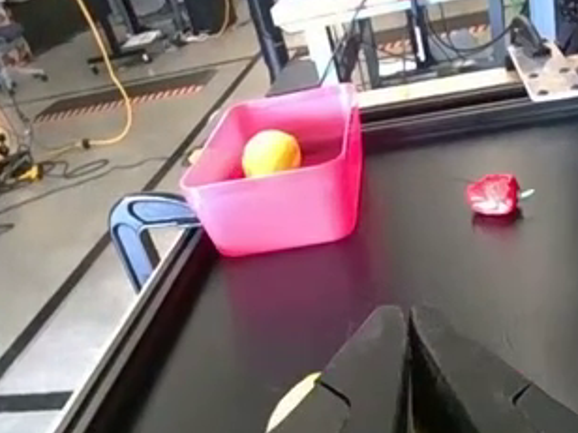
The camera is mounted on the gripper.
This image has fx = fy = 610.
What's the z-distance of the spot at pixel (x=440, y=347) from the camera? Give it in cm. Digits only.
8.3

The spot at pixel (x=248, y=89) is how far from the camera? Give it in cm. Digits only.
405.5

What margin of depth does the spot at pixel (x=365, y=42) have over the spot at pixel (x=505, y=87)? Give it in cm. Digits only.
189.8

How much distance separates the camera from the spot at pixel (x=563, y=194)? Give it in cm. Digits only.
43.2

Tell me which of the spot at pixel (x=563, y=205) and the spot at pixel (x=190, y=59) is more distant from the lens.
spot at pixel (x=190, y=59)

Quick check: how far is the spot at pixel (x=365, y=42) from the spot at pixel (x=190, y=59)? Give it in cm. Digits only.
297.6

